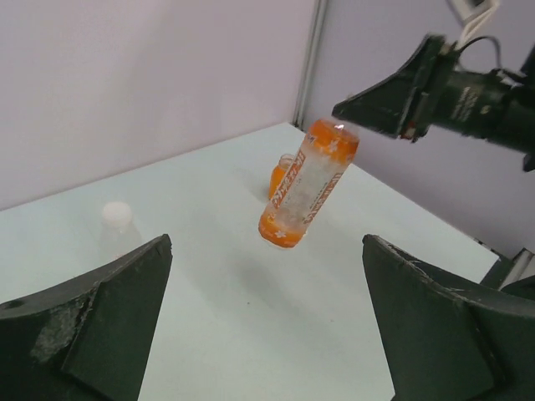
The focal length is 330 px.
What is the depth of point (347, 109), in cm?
36.7
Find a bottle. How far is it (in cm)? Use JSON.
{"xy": [328, 149], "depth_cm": 38.2}
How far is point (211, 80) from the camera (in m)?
0.804
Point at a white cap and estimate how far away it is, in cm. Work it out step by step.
Position in the image: (115, 212)
Edge pixels: (117, 201), (117, 227)
Size in pixels = 227 - 201 = 26 px
Actual size ≈ 3.1 cm
Depth = focal length × actual size / size in pixels = 330 × 3.1 / 26 = 39.3 cm
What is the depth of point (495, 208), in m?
0.764
